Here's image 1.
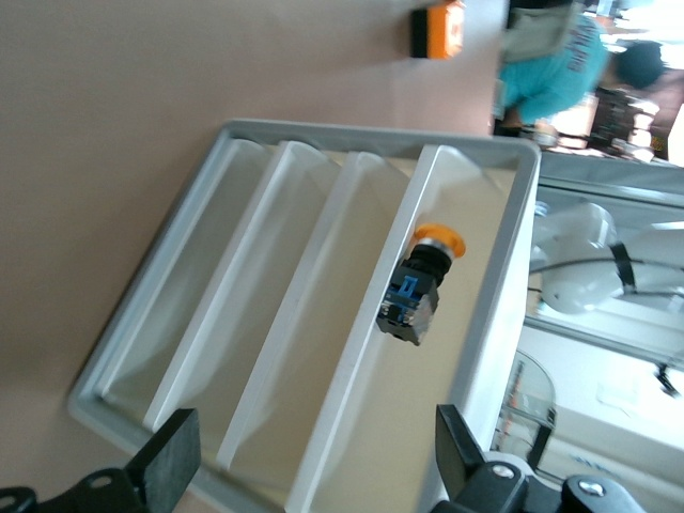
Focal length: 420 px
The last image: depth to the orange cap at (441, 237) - 28.8 cm
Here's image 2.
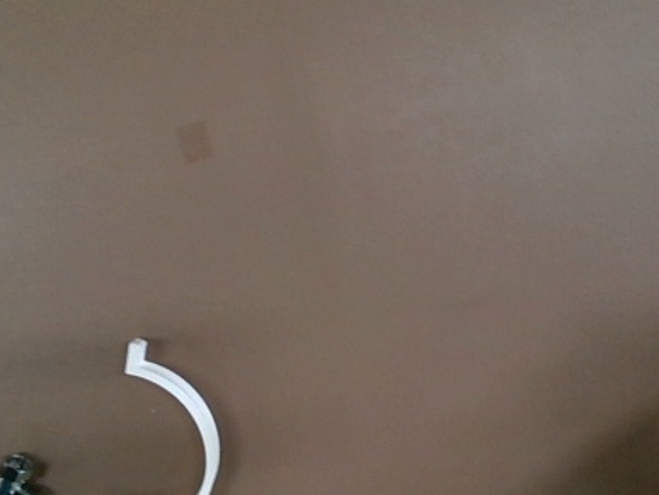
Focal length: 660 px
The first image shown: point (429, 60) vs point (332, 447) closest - point (332, 447)
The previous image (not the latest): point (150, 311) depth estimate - 35.1 cm
